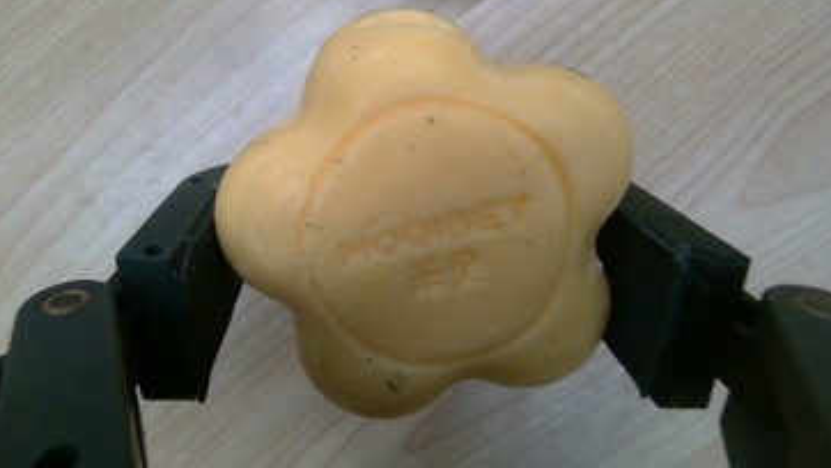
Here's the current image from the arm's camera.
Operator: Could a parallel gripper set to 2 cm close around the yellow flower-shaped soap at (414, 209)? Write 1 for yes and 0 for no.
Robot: 0
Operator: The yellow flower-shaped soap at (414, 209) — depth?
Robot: about 63 mm
